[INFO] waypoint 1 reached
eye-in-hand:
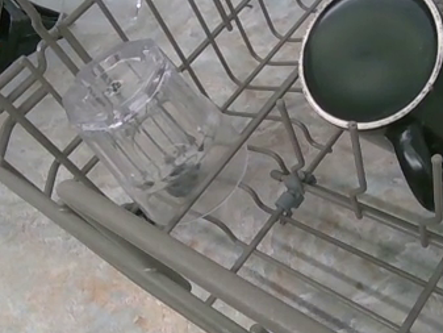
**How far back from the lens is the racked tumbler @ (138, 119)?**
0.273 m

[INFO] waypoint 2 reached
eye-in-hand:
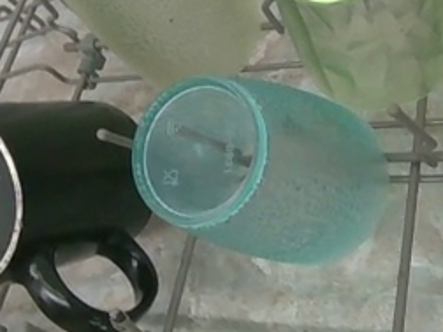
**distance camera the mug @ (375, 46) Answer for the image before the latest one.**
0.264 m

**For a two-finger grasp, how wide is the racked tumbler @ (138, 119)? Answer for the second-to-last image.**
0.066 m

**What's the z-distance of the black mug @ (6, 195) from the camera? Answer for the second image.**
0.276 m

